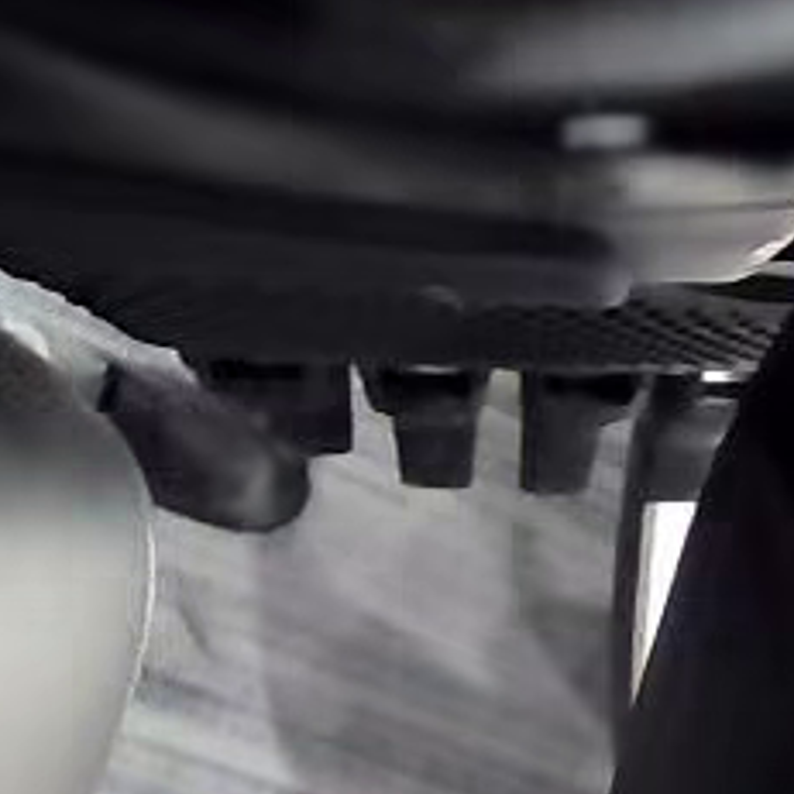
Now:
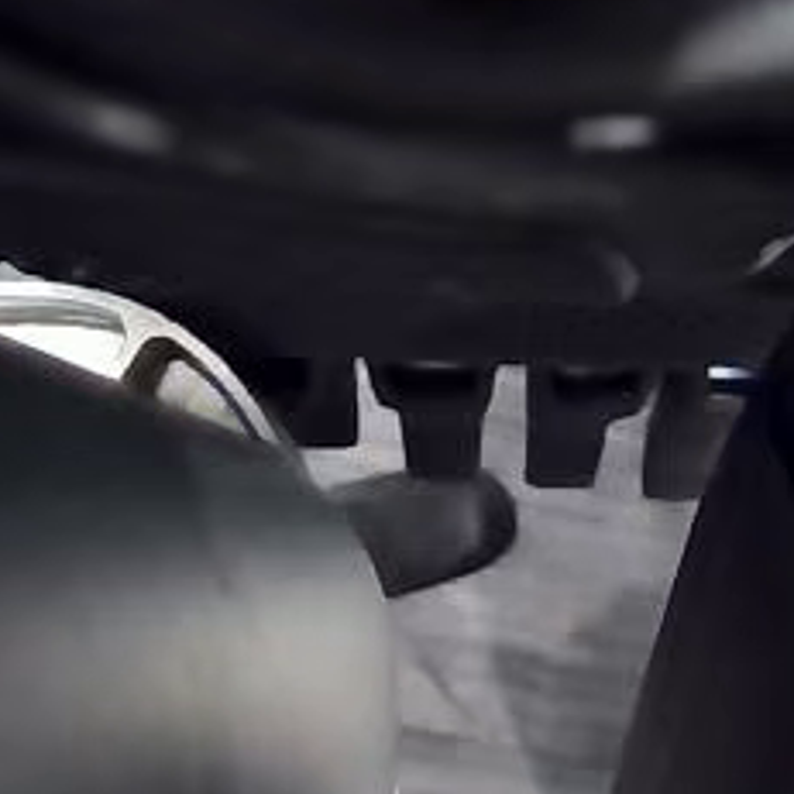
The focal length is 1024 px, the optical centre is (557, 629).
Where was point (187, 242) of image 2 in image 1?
on the gripper
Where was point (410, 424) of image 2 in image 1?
on the gripper
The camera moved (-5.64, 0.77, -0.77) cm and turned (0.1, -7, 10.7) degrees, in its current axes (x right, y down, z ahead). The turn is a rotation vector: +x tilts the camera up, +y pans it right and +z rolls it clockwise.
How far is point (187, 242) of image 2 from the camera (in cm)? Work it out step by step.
Same point in image 1: it moves with the camera, so can't triangulate
Depth: about 6.0 cm
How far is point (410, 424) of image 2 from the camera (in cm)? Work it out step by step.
Same point in image 1: it moves with the camera, so can't triangulate
Depth: about 12.3 cm
